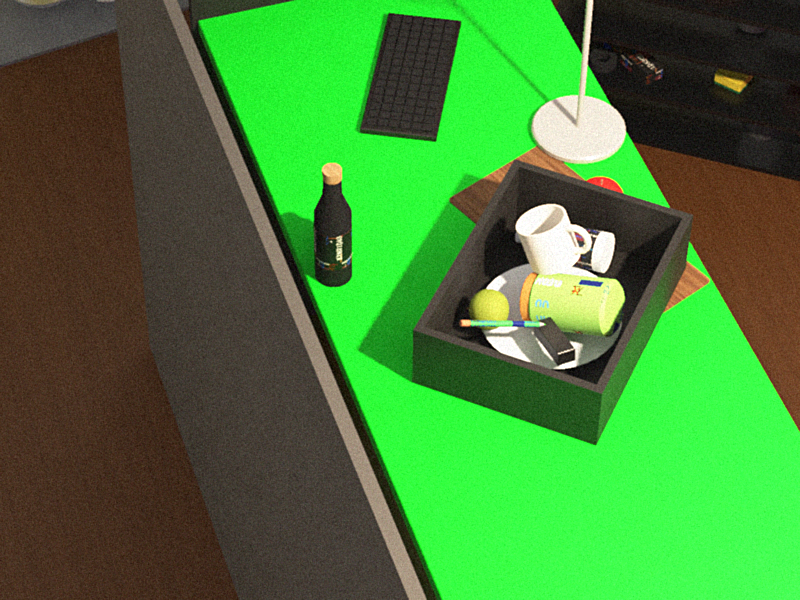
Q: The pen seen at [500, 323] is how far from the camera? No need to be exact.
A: Roughly 359 centimeters.
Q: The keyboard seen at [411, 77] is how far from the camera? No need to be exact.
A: Roughly 409 centimeters.
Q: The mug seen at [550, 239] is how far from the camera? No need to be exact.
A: Roughly 363 centimeters.
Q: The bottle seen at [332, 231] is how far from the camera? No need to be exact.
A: Roughly 369 centimeters.
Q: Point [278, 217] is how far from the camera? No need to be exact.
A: Roughly 390 centimeters.
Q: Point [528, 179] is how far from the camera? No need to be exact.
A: Roughly 380 centimeters.
